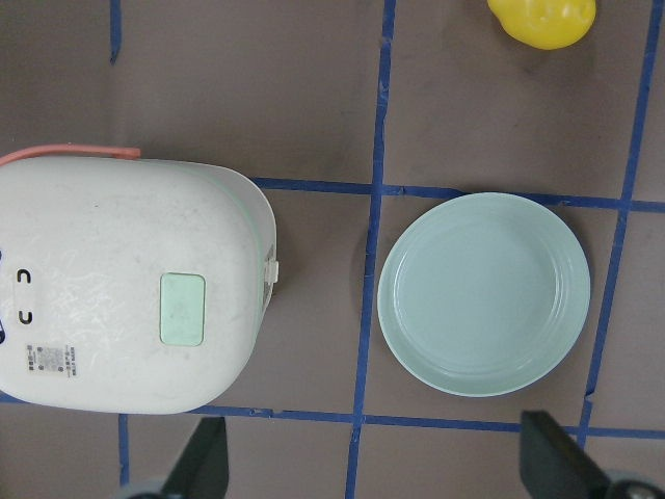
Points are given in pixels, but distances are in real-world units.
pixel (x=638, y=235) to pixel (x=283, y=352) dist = 0.37m
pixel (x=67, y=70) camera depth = 0.44m
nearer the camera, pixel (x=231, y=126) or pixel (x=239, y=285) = Pixel (x=239, y=285)
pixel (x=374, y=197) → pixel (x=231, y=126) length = 0.15m
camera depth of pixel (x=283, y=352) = 0.49m
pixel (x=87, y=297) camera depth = 0.29m
